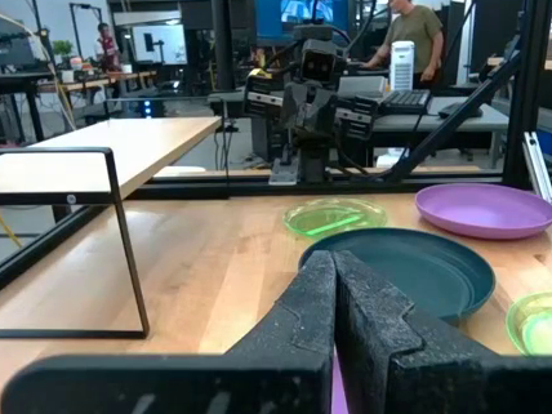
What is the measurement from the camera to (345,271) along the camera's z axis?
92mm

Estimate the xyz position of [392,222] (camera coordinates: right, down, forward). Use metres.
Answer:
(0.174, 0.023, 0.614)

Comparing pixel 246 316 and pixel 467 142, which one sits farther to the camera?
pixel 467 142

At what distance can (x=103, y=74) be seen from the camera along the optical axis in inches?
162.64

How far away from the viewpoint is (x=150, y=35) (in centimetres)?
429.7

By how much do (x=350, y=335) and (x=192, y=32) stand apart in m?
4.698

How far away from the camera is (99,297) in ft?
1.514

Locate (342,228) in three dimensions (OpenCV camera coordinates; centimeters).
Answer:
(9.6, 3.1, 59.8)

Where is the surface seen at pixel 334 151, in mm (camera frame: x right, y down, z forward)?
(111, -104, 780)

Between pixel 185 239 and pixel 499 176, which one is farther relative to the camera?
pixel 499 176

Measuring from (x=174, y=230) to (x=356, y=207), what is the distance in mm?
282

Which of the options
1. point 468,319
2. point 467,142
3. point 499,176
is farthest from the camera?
point 467,142

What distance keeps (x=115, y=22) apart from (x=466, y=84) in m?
3.638

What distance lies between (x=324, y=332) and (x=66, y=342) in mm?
394

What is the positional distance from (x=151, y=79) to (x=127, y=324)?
174.37 inches

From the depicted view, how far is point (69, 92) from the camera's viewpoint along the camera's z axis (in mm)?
3756

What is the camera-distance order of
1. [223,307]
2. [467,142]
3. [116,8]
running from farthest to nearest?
[116,8], [467,142], [223,307]

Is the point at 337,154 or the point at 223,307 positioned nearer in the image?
the point at 223,307

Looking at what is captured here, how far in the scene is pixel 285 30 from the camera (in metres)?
1.047

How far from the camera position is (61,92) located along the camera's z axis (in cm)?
358.5

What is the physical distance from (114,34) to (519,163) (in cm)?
443.8

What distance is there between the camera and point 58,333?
40.0cm

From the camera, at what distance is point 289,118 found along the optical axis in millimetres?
552
